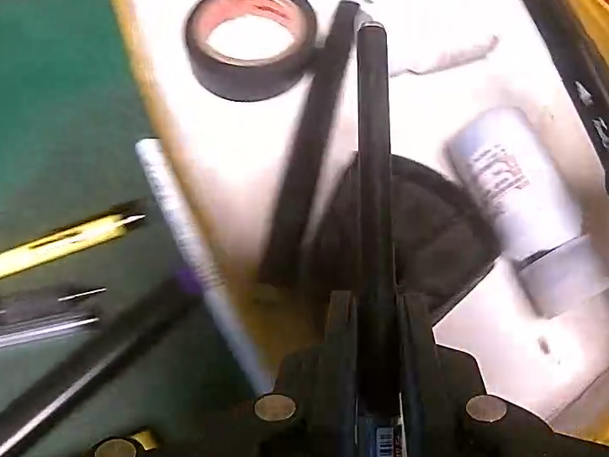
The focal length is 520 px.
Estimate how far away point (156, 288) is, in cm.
17.5
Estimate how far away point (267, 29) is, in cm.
22.9
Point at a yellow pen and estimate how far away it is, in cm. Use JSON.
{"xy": [124, 219], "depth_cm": 18.1}
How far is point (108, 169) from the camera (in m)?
0.194
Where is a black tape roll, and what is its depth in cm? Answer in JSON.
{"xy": [235, 78], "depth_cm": 20.5}
